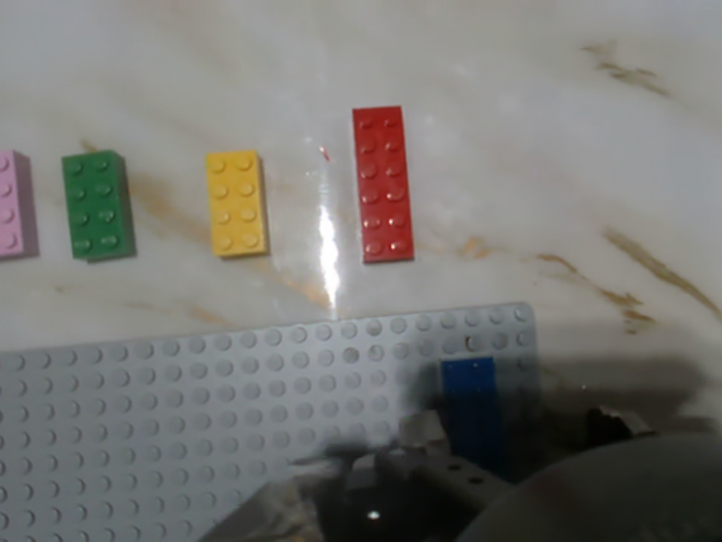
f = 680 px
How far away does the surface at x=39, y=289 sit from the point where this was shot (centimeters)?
22.4 centimeters
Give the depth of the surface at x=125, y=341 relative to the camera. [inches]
8.7 inches
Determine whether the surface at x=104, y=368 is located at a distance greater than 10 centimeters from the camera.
yes
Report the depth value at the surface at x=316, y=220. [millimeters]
223 millimeters
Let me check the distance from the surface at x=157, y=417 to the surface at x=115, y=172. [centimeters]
7.8 centimeters
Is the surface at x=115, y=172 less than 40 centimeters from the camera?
yes
